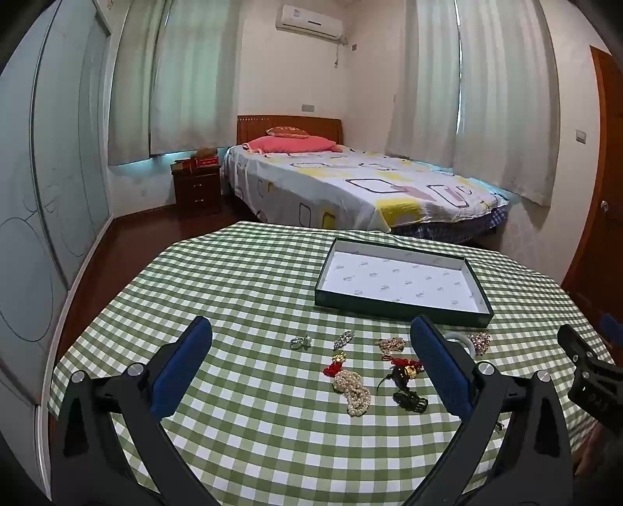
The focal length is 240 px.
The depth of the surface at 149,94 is 1.493 m.
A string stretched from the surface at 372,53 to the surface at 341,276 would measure 2.864 m.
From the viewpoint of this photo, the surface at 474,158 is 1.458 m away.
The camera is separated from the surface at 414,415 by 0.219 m.
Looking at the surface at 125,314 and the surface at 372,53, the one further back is the surface at 372,53.
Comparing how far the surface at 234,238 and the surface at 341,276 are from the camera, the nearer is the surface at 341,276.
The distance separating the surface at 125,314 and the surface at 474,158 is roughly 2.135 m.
